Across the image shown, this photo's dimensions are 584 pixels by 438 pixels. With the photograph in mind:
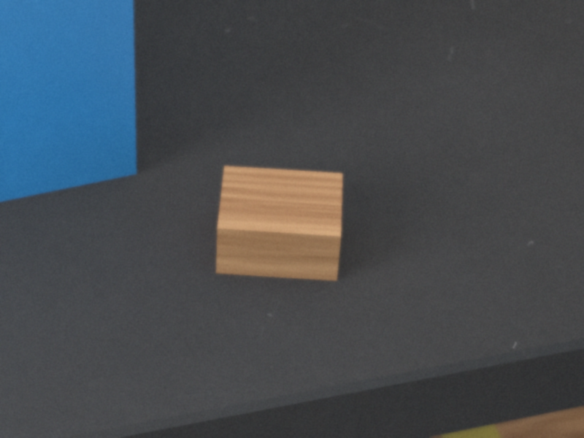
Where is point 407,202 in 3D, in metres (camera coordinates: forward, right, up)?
(0.501, 0.036, 0.005)

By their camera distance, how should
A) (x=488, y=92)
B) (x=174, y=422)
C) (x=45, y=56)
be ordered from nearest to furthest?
(x=174, y=422) < (x=45, y=56) < (x=488, y=92)

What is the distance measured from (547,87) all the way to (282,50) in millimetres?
91

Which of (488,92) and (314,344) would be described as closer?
(314,344)

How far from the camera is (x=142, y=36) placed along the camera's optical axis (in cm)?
56.0

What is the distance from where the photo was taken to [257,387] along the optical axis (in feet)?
1.441

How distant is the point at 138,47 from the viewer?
1.822 feet

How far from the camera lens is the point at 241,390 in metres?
0.438

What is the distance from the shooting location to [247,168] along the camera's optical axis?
18.97 inches

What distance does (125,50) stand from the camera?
0.472 meters

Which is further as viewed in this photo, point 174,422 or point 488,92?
point 488,92

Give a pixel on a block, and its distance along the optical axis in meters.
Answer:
(279, 223), 0.464 meters

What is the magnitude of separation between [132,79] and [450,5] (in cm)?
15.2

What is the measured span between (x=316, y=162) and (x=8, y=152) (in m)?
0.097

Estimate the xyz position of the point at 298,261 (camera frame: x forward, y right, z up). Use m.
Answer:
(0.468, 0.002, -0.012)

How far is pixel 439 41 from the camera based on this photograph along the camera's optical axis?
56.7 centimetres

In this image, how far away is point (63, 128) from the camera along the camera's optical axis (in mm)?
482

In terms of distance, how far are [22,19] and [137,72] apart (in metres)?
0.095
